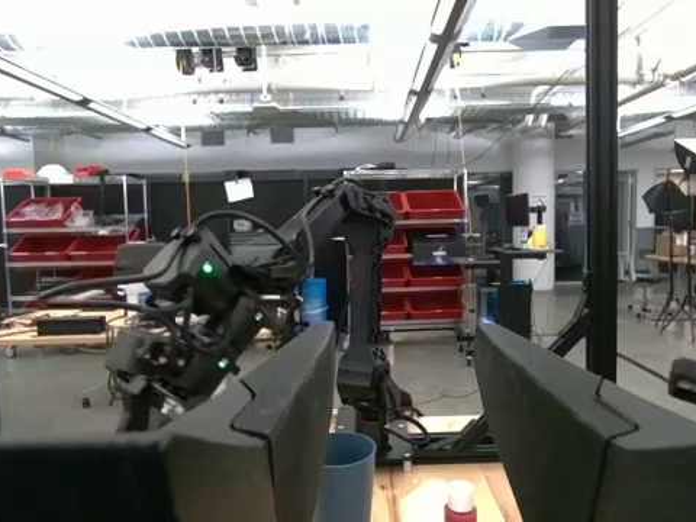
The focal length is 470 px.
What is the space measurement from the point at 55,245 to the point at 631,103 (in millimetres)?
5978

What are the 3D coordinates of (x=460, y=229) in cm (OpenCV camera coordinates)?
(103.5, -28.6, 428.8)

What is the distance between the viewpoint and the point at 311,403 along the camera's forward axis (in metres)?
0.08

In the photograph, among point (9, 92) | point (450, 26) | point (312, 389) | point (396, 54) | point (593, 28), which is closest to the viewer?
point (312, 389)

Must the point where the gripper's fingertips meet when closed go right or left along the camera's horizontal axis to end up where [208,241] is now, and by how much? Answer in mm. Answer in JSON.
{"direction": "left", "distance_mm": 152}

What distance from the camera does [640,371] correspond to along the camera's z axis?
3532 millimetres

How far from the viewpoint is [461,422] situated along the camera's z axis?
867mm

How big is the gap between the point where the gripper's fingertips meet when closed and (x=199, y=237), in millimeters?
394

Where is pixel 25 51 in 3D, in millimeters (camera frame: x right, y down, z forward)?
(-2591, -1684, 3843)

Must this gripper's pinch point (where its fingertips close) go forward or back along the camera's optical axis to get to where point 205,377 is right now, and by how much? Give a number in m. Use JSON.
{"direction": "forward", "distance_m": 0.349}

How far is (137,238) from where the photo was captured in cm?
464.8

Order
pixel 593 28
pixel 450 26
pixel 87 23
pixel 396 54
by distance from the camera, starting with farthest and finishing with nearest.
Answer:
pixel 396 54 > pixel 87 23 > pixel 450 26 > pixel 593 28

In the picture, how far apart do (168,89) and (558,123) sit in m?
4.08

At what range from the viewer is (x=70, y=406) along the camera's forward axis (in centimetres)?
325.0

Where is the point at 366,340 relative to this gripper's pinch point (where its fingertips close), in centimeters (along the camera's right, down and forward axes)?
(1.4, 10.1, 60.7)

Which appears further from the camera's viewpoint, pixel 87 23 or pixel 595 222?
pixel 87 23

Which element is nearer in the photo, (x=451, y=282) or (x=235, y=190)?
(x=451, y=282)

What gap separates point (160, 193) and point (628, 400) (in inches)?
204.69

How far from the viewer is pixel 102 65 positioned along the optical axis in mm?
4118

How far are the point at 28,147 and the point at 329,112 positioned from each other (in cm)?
327.3

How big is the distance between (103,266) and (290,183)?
1944 millimetres

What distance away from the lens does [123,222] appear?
4.68 meters

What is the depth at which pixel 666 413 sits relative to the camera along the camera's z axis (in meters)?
0.06

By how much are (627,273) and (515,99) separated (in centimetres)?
237.0

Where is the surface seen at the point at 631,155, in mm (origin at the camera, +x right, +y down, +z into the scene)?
(3191, -1183, 5140)

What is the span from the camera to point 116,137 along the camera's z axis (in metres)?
5.22

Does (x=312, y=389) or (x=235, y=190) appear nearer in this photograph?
(x=312, y=389)
